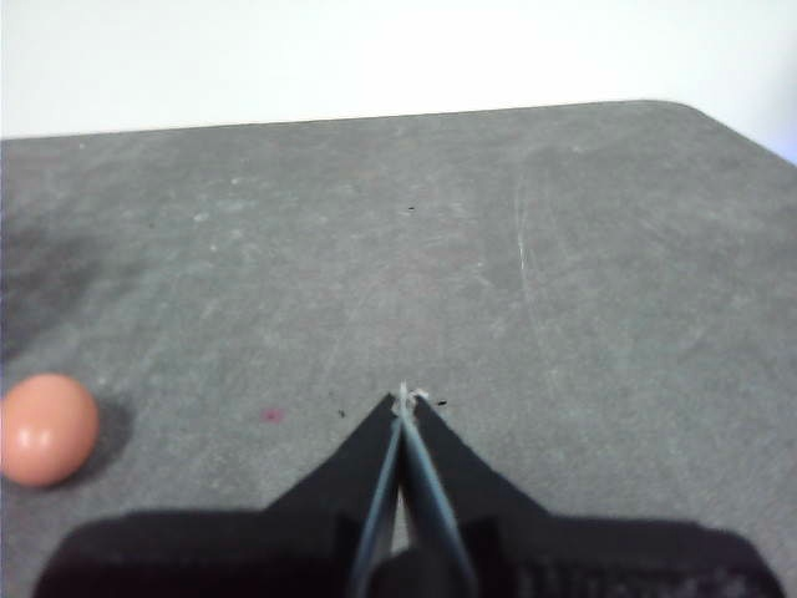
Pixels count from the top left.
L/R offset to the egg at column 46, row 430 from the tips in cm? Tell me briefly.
Maybe 15.9 cm left.
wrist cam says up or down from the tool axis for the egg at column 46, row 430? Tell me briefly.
Down from the camera's view.
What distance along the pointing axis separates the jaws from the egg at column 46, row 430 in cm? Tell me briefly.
Approx. 9.5 cm.
